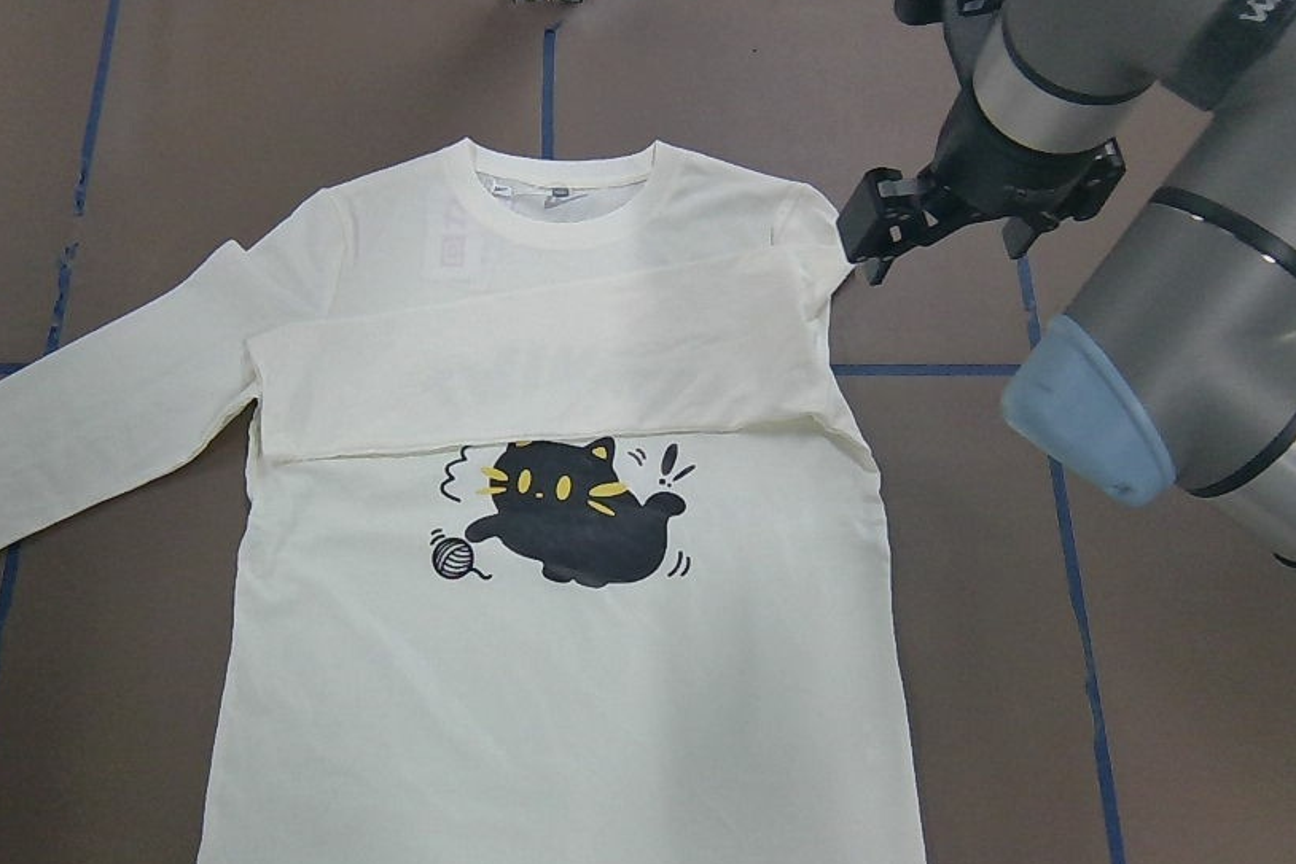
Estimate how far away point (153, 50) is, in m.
0.997
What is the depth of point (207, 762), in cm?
78.7
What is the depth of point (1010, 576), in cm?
84.5
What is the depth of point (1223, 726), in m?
0.801
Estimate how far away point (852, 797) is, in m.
0.782
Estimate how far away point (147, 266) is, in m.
0.932
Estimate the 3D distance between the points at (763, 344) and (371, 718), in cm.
42.1
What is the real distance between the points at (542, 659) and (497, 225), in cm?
37.3
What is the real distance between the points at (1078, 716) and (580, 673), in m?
0.361
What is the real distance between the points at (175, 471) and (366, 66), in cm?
41.8
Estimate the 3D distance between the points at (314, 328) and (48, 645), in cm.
31.2
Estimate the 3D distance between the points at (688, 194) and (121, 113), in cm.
50.3
